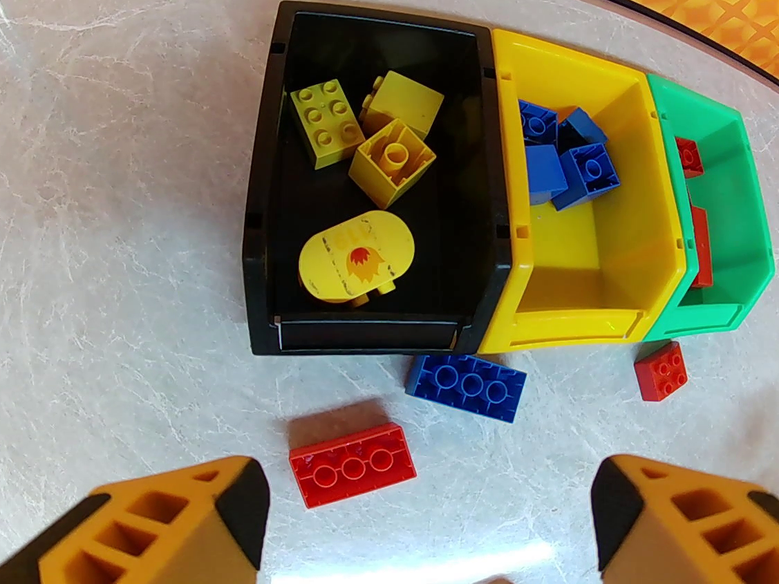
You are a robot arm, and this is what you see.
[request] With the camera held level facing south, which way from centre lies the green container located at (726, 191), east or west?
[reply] west
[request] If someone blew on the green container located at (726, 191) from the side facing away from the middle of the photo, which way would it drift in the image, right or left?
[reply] left
